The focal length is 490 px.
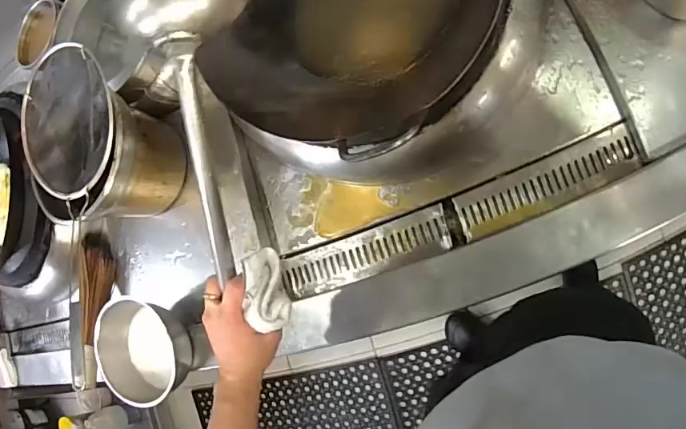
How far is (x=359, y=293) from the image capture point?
65.8 centimetres

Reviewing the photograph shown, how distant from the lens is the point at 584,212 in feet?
1.86

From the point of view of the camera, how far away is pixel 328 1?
63.4 cm

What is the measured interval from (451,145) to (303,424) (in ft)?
3.84

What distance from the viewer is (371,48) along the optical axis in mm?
608

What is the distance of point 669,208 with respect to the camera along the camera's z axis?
0.52 m

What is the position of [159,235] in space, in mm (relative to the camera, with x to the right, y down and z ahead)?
(-325, 45, 839)

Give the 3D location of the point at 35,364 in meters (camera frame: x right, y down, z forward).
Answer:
(-0.699, 0.390, 0.959)

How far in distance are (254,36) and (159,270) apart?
450mm

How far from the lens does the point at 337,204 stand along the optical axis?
29.53 inches

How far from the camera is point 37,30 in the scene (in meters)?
0.93

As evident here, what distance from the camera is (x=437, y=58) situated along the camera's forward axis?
548mm

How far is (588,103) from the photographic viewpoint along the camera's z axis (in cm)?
60.6

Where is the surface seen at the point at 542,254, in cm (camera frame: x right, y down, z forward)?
(25.1, 5.8, 58.5)
